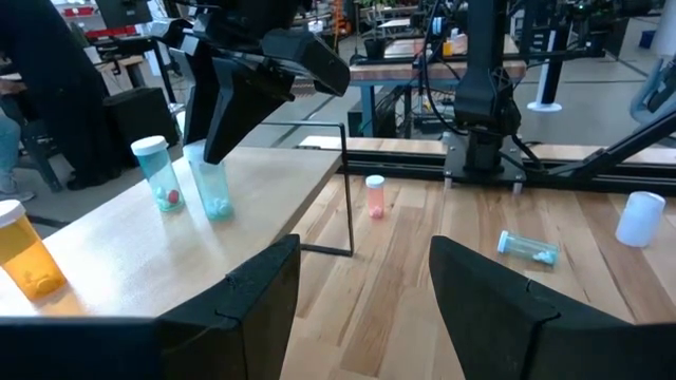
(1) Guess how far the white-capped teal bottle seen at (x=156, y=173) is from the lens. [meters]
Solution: 0.29 meters.
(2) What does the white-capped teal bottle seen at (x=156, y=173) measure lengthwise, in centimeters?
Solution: 6 centimeters.
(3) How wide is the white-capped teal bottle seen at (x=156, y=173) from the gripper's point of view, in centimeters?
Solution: 2 centimeters.
